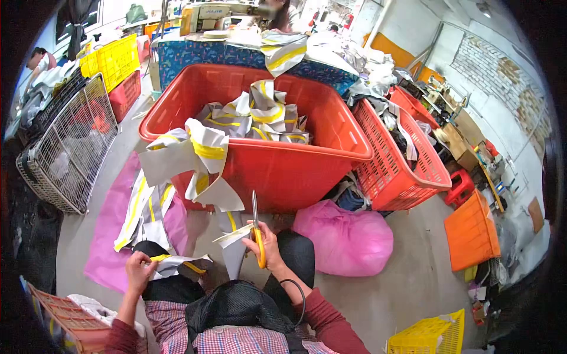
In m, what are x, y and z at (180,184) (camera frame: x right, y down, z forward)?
(-0.409, 0.025, 0.670)

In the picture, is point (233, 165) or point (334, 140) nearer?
point (233, 165)

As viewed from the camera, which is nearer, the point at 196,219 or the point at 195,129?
the point at 195,129

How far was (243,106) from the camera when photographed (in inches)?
34.81

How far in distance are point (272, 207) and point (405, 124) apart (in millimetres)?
1036

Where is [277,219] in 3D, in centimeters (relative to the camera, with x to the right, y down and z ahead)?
(-1.1, 22.3, 97.2)

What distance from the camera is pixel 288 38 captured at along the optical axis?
73.7 centimetres

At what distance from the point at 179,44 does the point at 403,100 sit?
7.570 ft

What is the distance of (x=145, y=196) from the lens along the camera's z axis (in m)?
0.80

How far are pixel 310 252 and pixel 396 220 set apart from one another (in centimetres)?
108.5

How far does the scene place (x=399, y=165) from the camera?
0.63 meters

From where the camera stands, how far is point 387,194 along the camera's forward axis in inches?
28.85

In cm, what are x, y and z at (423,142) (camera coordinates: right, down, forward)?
(89.9, -22.8, 86.1)

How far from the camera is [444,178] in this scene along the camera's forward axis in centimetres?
69.8

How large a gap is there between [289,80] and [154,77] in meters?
0.79

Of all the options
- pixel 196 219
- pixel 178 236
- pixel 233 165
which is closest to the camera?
pixel 233 165

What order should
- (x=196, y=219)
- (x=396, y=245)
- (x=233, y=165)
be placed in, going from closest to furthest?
1. (x=233, y=165)
2. (x=196, y=219)
3. (x=396, y=245)

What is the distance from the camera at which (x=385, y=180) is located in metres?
0.72

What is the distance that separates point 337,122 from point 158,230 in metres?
1.06

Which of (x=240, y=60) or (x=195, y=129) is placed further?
(x=240, y=60)

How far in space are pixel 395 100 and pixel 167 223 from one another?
261.4 cm

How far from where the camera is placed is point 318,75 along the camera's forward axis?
34.11 inches

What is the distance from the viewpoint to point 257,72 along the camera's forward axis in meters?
0.87
